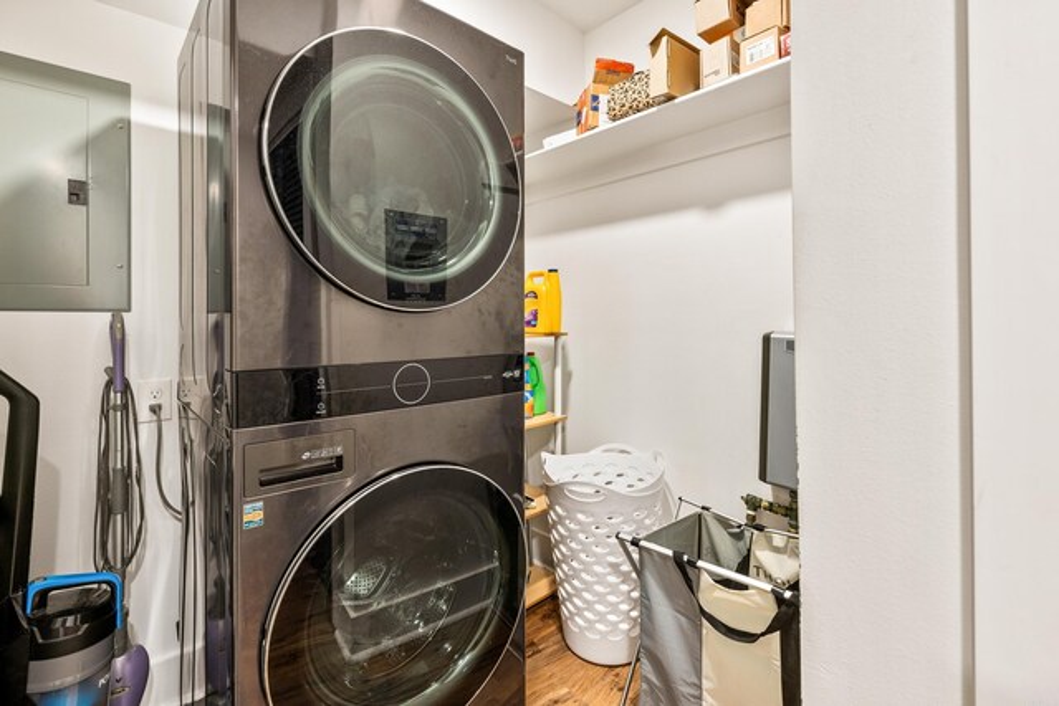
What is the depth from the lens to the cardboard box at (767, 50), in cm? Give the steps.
Edge pixels: (739, 57), (788, 39)
Actual size parallel to the image plane ≈ 15.6 cm
Apparent size = sqrt((788 - 739)^2 + (57 - 39)^2) = 52 px
Focal length ≈ 500 px
Depth = focal length * actual size / apparent size = 500 * 15.6 / 52 = 150.0 cm
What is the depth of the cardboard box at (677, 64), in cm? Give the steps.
Edge pixels: (667, 29), (667, 99)
Actual size parallel to the image plane ≈ 23.7 cm
Apparent size = 99 - 29 = 70 px
Depth = focal length * actual size / apparent size = 500 * 23.7 / 70 = 169.3 cm
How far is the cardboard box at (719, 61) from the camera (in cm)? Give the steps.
Edge pixels: (733, 36), (701, 87)
Actual size parallel to the image plane ≈ 19.4 cm
Apparent size = sqrt((733 - 701)^2 + (87 - 36)^2) = 60 px
Depth = focal length * actual size / apparent size = 500 * 19.4 / 60 = 161.7 cm
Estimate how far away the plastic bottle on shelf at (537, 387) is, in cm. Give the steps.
Edge pixels: (533, 352), (536, 416)
Actual size parallel to the image plane ≈ 28.9 cm
Apparent size = sqrt((536 - 533)^2 + (416 - 352)^2) = 64 px
Depth = focal length * actual size / apparent size = 500 * 28.9 / 64 = 225.8 cm
